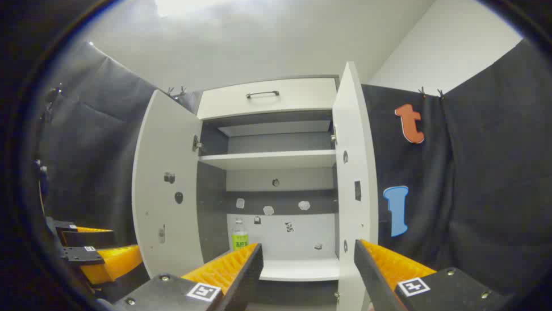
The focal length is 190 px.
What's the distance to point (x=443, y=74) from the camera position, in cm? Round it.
About 79 centimetres from the camera.
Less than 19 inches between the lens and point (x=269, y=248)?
No
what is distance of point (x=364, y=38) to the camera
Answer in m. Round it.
1.46 metres.
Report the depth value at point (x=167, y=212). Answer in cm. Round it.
40 centimetres or so.
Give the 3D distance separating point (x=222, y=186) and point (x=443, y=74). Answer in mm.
approx 1703 millimetres
